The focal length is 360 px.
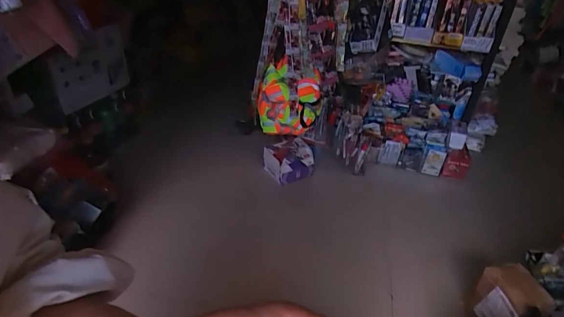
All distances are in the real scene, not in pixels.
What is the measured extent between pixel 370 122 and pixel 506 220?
2.290ft

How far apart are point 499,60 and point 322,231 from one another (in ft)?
3.467

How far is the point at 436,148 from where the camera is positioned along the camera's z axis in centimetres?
136.2

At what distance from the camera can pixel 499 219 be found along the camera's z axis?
1.451 meters

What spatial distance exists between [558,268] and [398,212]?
27.58 inches

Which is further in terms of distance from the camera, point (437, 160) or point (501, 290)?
point (437, 160)

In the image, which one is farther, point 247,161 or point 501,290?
point 247,161

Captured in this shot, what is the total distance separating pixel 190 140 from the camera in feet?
4.628

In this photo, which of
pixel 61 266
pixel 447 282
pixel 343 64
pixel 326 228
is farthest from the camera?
pixel 326 228

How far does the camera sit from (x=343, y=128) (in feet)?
4.176

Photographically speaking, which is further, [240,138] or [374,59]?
[240,138]

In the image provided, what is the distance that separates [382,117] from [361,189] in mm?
292

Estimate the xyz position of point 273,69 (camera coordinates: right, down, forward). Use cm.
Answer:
(-2.8, -29.6, 119.2)

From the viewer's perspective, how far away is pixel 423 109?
136.5cm

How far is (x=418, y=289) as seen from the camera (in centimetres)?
95.5

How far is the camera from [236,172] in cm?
140.5

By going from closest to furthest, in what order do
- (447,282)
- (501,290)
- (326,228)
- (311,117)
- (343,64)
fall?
1. (501,290)
2. (447,282)
3. (311,117)
4. (343,64)
5. (326,228)

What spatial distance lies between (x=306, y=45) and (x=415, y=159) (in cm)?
60.8

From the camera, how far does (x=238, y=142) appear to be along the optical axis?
1.402m

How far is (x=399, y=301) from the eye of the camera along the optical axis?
0.932 meters

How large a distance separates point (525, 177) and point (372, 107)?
2.076ft

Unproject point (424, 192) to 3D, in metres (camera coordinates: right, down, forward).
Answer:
(0.563, 0.134, 1.412)

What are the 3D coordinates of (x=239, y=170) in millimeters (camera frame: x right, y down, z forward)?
(-163, 47, 1396)
